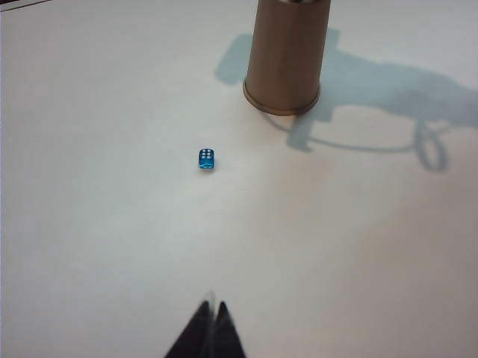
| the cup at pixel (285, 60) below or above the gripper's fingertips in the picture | above |
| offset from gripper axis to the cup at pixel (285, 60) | right by 3.9 cm, up by 3.3 cm |
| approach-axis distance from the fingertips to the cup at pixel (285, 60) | 21.2 cm |
